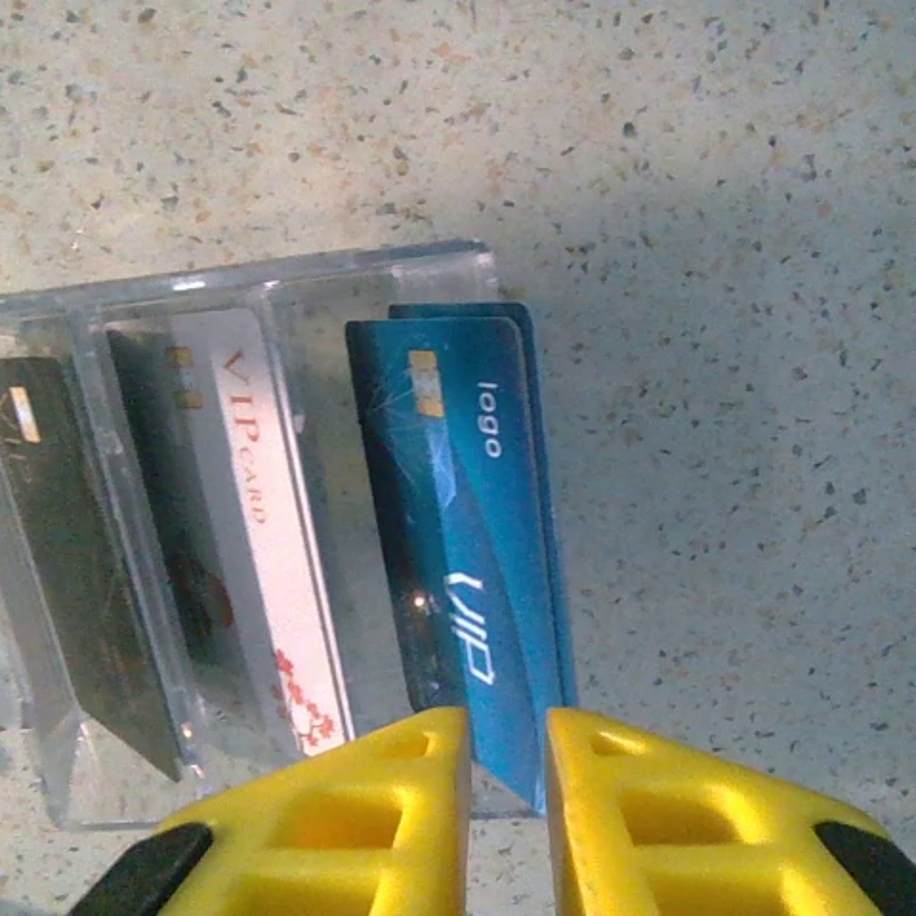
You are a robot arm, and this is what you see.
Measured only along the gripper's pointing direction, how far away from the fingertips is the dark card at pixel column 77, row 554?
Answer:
approximately 2.2 in
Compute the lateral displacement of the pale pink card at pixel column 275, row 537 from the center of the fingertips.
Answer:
1.6 in left
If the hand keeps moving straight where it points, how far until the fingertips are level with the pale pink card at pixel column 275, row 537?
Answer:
approximately 1.7 in
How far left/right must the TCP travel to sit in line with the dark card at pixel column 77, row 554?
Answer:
3.3 in left
